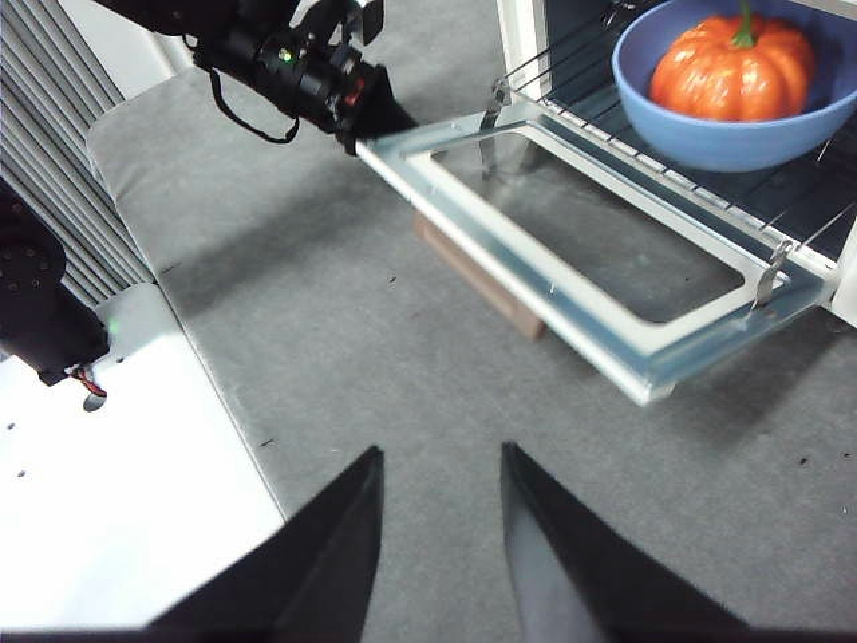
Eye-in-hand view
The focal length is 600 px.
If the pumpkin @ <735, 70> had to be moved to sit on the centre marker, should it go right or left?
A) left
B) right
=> A
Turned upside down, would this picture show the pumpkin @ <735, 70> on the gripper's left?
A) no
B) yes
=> B
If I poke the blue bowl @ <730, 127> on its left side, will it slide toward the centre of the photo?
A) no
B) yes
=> A
